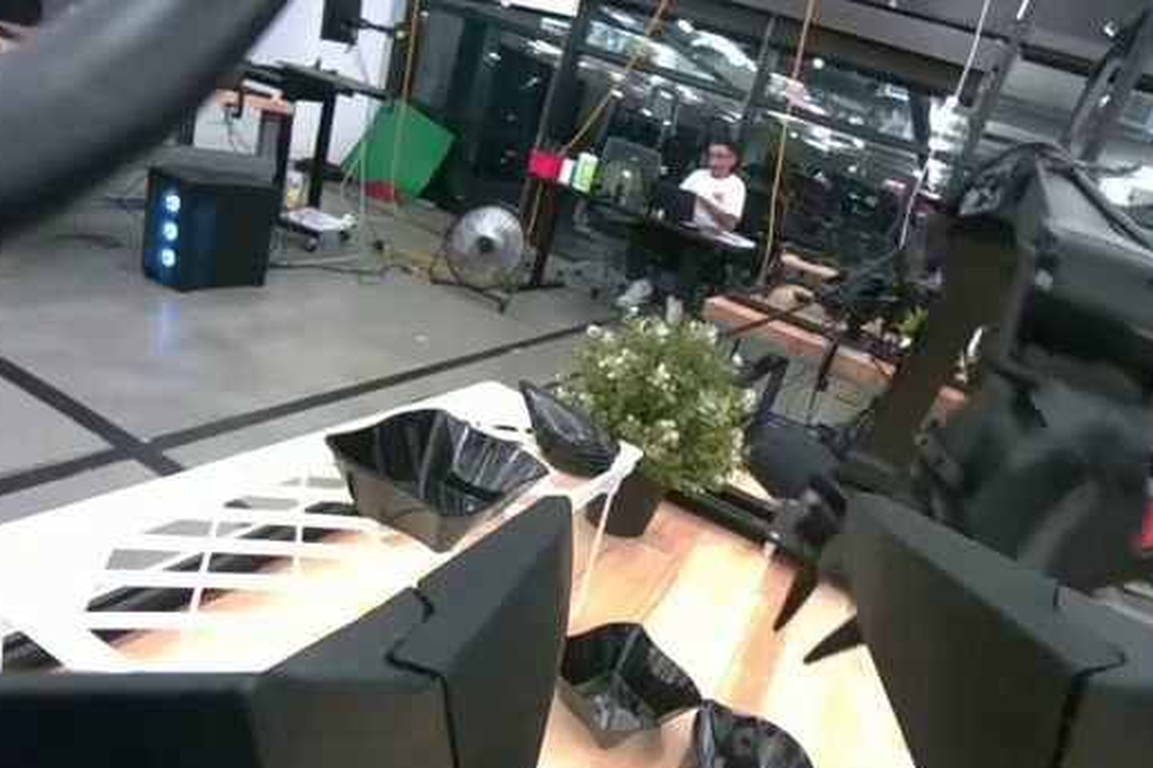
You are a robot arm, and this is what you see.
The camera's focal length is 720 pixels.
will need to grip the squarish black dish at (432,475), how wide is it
8.7 cm
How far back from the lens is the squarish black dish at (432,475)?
38.6 cm
